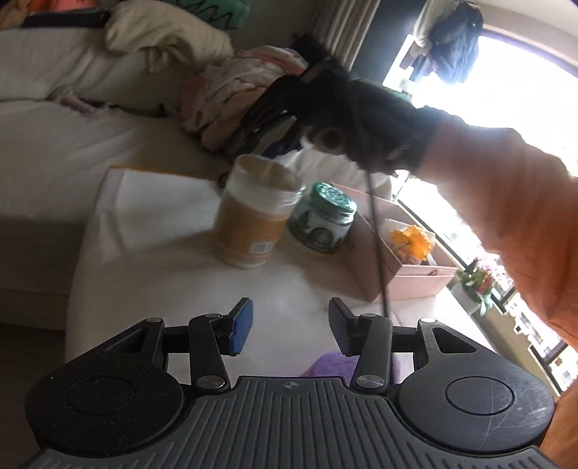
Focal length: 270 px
d_depth(point (158, 67), the green-lidded jar located at (325, 220)) ... 34.3 cm
distance from point (162, 229) to point (231, 280) ... 9.7 cm
point (203, 368) → point (428, 209) length ... 267.6 cm
tan jar visible ... yes
